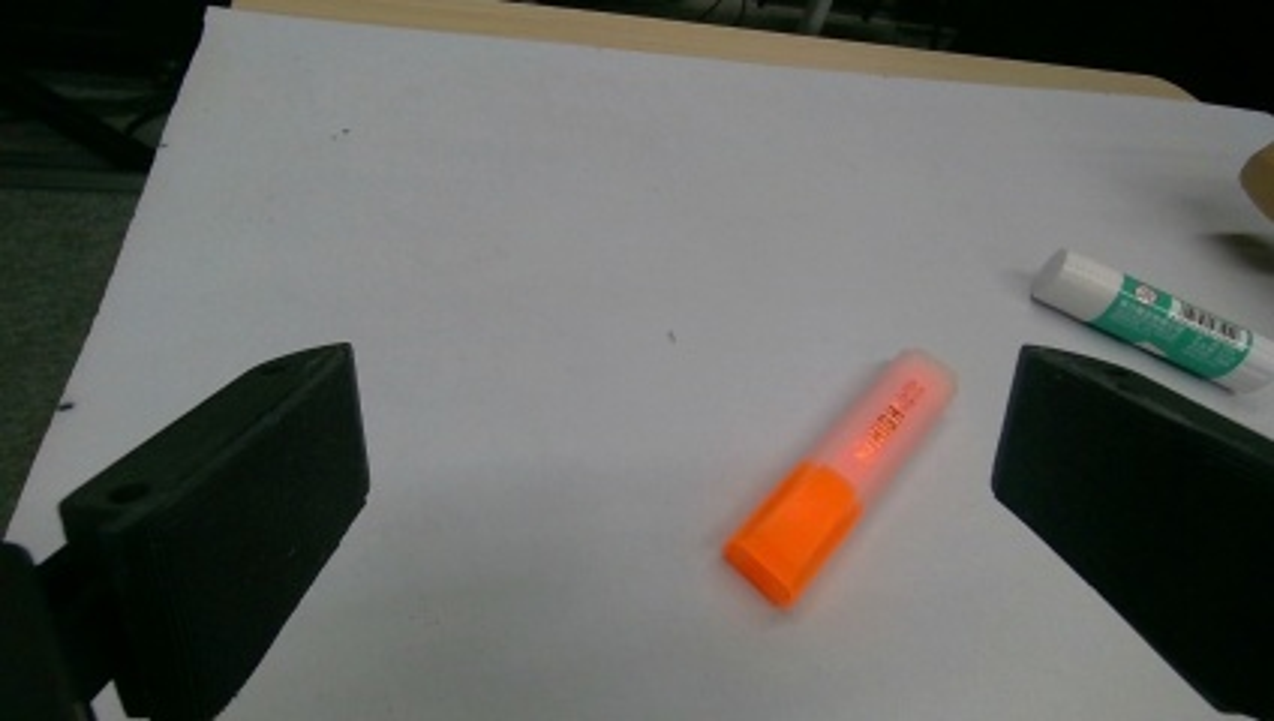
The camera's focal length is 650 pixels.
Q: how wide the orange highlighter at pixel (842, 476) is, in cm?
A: 2.2 centimeters
